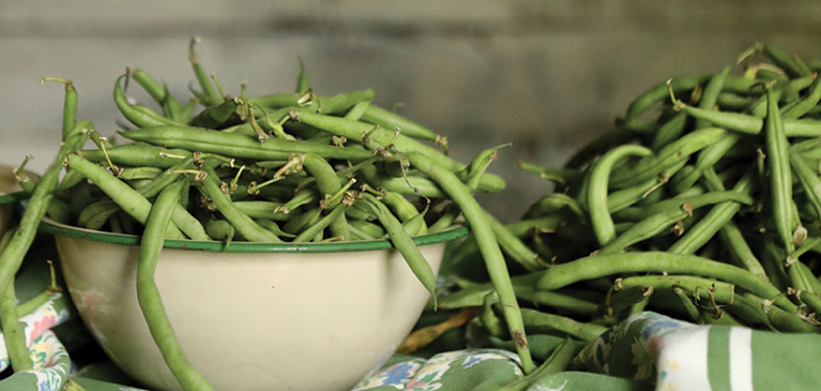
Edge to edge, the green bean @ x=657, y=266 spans one centimetre.
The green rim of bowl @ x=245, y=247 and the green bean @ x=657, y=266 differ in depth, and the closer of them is the green rim of bowl.
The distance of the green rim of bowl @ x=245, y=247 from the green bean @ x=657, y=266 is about twenty-two centimetres.
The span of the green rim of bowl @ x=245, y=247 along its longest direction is nineteen centimetres.
